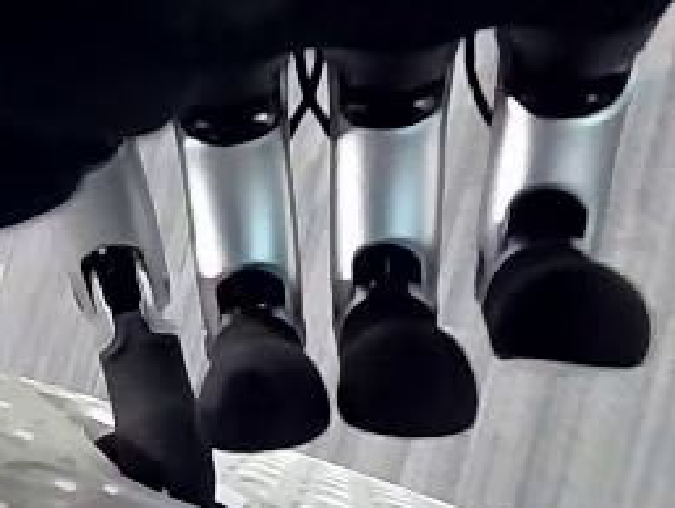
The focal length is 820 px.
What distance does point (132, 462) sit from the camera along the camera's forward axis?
112 millimetres

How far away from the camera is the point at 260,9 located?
1.96 inches

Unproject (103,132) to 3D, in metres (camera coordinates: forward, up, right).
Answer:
(0.050, 0.007, -0.014)

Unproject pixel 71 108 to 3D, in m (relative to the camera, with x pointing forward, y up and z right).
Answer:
(0.048, 0.008, -0.015)

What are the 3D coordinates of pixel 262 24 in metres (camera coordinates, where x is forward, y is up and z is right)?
(0.051, 0.013, -0.004)

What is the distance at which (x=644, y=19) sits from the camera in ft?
0.213

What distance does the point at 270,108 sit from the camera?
0.405 ft

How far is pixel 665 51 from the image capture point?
0.918 m

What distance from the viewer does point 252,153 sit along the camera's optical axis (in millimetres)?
121

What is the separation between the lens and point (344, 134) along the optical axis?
0.413ft

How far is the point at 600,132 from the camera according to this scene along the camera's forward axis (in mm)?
117

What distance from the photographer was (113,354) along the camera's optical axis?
0.117 meters
